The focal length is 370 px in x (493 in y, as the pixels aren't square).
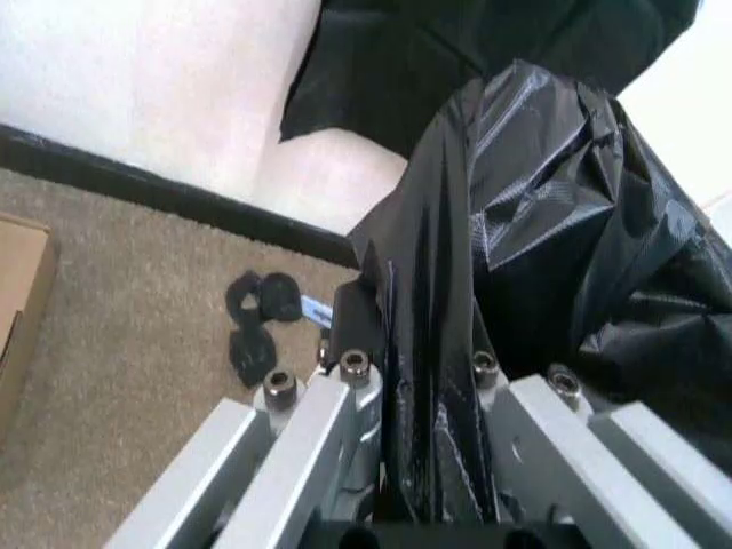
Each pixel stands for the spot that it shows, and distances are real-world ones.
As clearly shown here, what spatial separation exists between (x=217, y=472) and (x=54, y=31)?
1.331 feet

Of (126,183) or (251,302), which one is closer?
(126,183)

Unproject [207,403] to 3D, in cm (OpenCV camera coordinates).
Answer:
(-19.1, 11.5, 45.0)

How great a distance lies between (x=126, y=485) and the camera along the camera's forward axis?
376mm

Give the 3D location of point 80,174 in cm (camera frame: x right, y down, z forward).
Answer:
(-33.8, -9.1, 43.6)

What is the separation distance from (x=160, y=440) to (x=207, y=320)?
12.1 centimetres

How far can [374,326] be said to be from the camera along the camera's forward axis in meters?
0.107

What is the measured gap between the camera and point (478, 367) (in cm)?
9.1

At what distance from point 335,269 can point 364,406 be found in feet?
1.756

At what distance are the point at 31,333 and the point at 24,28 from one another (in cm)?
21.1

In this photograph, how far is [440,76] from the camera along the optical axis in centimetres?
36.6

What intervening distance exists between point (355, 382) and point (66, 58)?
0.412m

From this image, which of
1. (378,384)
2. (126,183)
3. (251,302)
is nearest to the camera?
(378,384)

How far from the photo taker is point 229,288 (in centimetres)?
51.3

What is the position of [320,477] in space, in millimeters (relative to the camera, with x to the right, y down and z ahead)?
(-8, 27, 67)

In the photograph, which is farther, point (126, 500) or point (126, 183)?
point (126, 183)

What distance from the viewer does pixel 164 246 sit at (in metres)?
0.483

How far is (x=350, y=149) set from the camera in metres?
0.456

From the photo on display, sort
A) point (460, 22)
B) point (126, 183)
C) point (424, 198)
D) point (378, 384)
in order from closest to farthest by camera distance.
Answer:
point (378, 384) < point (424, 198) < point (460, 22) < point (126, 183)

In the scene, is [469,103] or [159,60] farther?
[159,60]

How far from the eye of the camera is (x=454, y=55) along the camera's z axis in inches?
13.76

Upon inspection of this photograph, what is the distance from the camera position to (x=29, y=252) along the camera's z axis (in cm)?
35.3

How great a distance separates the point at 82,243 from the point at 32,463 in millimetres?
185
